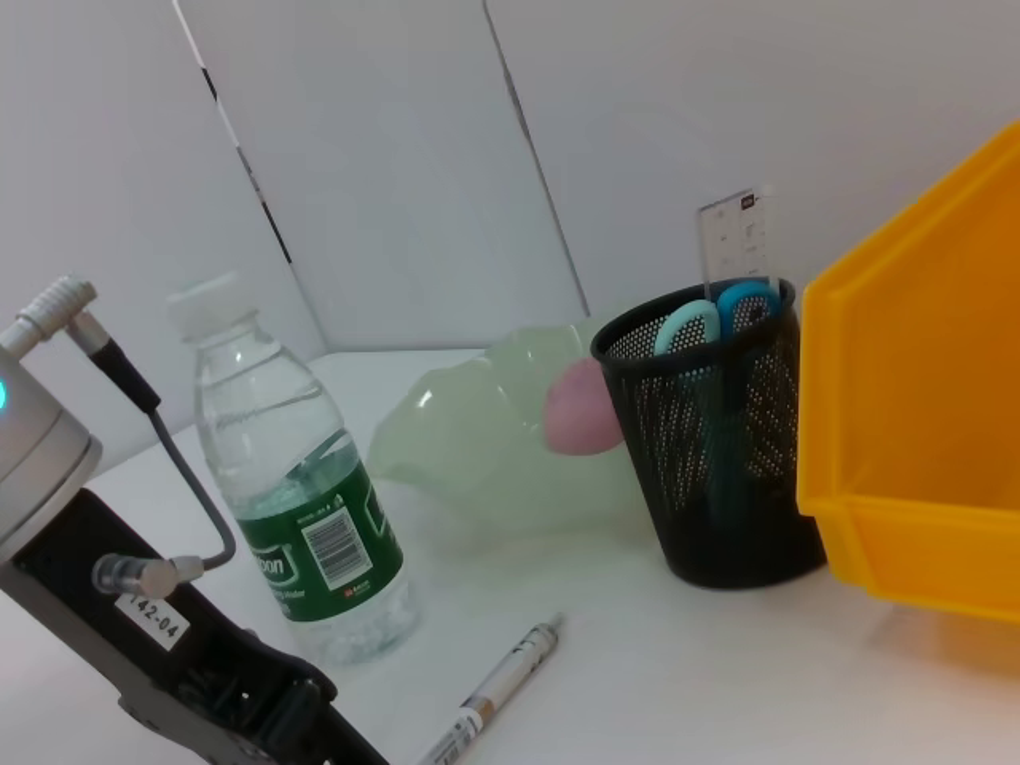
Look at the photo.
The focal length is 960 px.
Of the two, the bottle at pixel (x=295, y=480) and the blue-handled scissors at pixel (x=729, y=298), which is closest to the camera?
Depth-wise, of the bottle at pixel (x=295, y=480) and the blue-handled scissors at pixel (x=729, y=298), the nearer is the blue-handled scissors.
Looking at the bottle at pixel (x=295, y=480), how wide is it?
The real width of the bottle at pixel (x=295, y=480) is roughly 5.8 centimetres.
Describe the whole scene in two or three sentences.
Several items sit on a white surface in front of pale wall panels, including a clear bottle with a green label, a pen and a translucent pale green bowl with a pink object by it. A black mesh holder contains a clear ruler and items with light teal and blue handles, next to a yellow-orange plastic bin. Part of a black and silver robot arm is visible at the lower left.
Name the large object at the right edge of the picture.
A yellow-orange plastic bin
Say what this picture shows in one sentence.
A robot gripper reaches over a white table holding a water bottle, a pen, a translucent pale green bowl, a black mesh pen holder and a yellow-orange bin.
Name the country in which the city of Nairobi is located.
Nairobi is located in Kenya.
